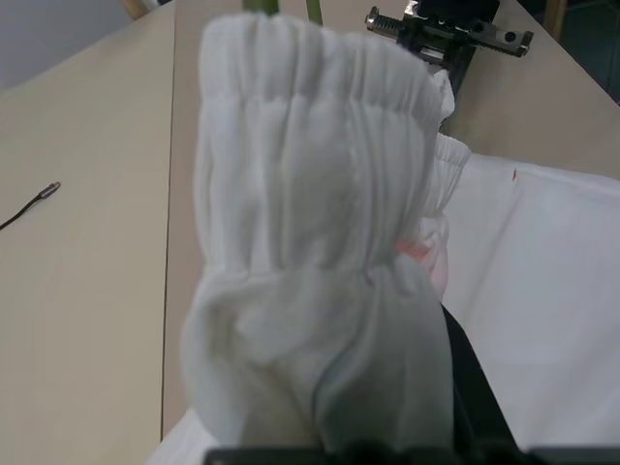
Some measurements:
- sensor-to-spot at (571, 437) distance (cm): 18.6
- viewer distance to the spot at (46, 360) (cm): 35.6
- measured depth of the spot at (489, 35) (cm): 23.6
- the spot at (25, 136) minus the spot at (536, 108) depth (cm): 31.0
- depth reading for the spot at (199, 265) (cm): 33.9
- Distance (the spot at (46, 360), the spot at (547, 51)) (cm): 52.2
